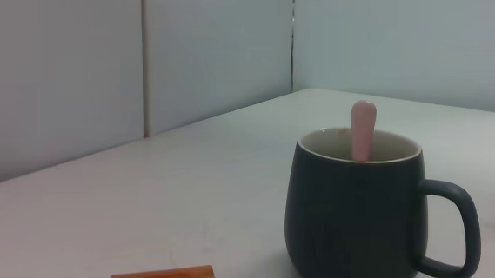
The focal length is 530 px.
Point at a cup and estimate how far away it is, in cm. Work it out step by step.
Position in the image: (356, 213)
Edges: (287, 203), (472, 203)
Apparent span = 472 - 287 = 185 px
Physical span ≈ 11.0 cm
Distance from the camera = focal length * physical span / apparent span = 530 * 11.0 / 185 = 31.5 cm
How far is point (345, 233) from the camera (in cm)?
30.6
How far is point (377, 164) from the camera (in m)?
0.304
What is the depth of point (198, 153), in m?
0.608
